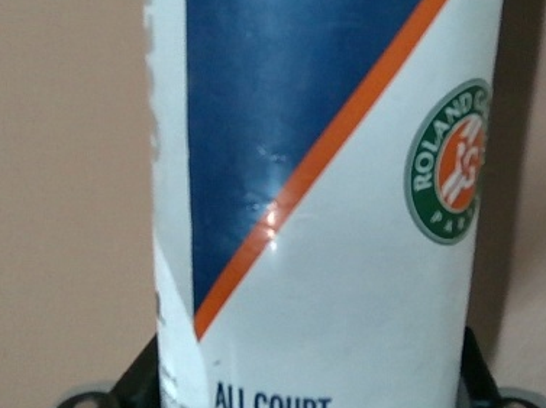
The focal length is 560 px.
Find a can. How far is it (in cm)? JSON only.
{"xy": [317, 94], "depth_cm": 8.9}
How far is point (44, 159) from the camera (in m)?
0.218
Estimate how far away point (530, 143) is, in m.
0.150
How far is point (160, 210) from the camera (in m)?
0.107
